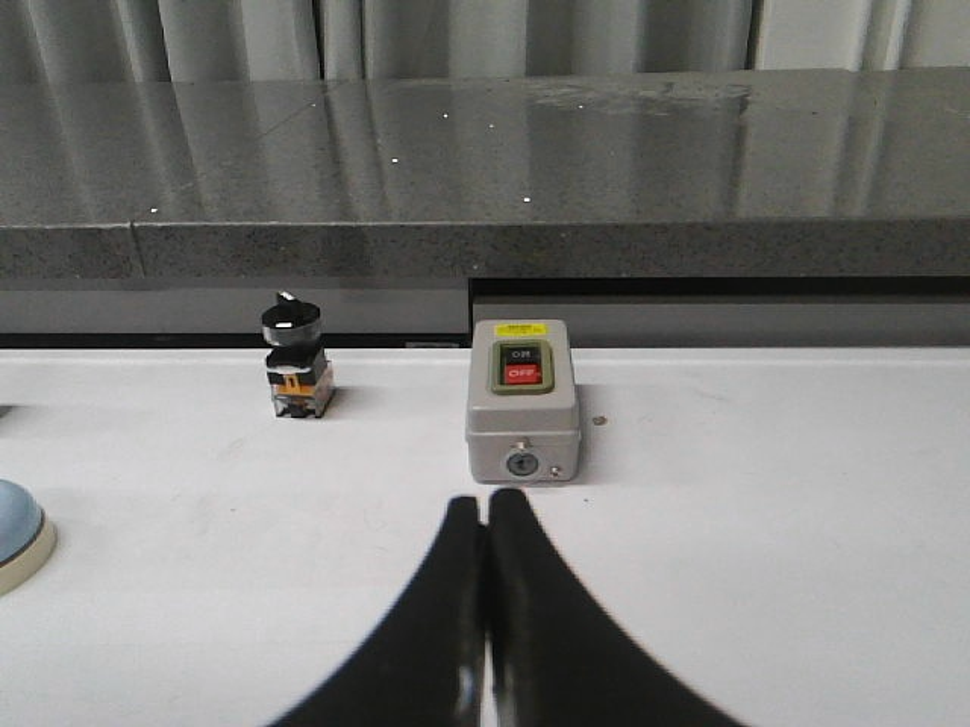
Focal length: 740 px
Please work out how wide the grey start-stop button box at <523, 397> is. 5.7 cm.
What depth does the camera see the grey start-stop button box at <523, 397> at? 38.1 cm.
